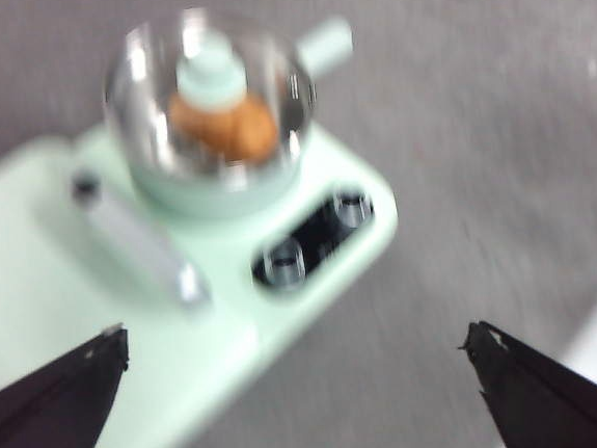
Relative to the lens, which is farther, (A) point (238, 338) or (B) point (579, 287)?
(B) point (579, 287)

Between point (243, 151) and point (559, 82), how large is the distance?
0.466 metres

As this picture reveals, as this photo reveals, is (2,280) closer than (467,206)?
Yes

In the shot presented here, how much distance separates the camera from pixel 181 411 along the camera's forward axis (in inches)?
12.41

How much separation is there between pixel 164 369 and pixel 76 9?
0.466 meters

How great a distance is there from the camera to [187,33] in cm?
37.2

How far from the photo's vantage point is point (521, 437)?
0.098 m

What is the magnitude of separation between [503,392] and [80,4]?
2.089 ft

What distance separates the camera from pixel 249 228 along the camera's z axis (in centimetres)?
40.5

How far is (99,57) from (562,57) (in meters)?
0.579

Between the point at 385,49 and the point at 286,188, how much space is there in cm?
29.7

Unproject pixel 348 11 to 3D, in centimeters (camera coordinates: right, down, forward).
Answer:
(6.5, -27.7, 61.9)

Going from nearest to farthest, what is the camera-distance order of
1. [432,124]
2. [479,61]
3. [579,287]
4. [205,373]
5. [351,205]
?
1. [205,373]
2. [351,205]
3. [579,287]
4. [432,124]
5. [479,61]

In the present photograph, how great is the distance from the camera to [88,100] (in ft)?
1.680

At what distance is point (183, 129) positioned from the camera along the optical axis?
13.68 inches

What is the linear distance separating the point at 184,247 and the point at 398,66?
0.364 m

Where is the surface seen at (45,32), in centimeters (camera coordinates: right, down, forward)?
(-29.2, -22.1, 54.8)

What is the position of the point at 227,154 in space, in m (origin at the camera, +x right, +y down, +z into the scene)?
(-0.052, -0.051, 0.347)

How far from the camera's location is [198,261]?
1.262 feet

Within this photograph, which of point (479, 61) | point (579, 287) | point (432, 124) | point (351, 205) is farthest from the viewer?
point (479, 61)

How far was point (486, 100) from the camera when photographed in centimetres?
57.6

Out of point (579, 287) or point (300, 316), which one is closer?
point (300, 316)

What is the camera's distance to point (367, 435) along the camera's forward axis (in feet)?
1.313
